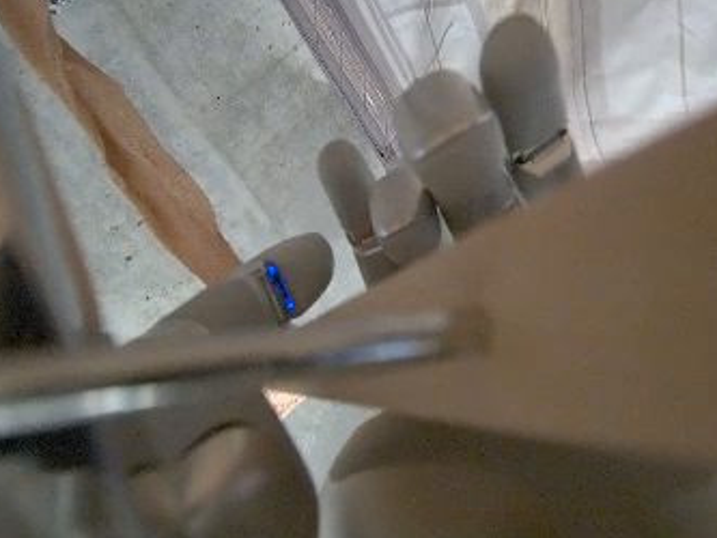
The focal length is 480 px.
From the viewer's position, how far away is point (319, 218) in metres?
1.075

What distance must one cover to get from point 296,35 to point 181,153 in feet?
1.029

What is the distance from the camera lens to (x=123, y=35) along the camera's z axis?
0.772m

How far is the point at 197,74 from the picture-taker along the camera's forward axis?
0.851 meters

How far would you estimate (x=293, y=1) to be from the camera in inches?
30.73

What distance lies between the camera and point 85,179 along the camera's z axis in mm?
777

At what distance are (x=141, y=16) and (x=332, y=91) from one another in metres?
0.377

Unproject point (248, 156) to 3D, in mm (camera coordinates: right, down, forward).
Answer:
(-201, -198, 939)

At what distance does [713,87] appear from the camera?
37.3 cm

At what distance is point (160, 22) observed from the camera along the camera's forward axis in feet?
2.626

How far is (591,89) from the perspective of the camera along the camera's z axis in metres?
0.471

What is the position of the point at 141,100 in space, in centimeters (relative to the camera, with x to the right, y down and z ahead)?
(-33.5, -24.7, 80.3)

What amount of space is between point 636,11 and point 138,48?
2.335 ft

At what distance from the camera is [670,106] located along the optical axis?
41.3cm

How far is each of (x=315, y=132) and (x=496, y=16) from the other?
0.544m

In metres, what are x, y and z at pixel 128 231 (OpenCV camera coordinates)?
(-0.363, -0.058, 0.830)

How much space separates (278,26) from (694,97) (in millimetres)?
755
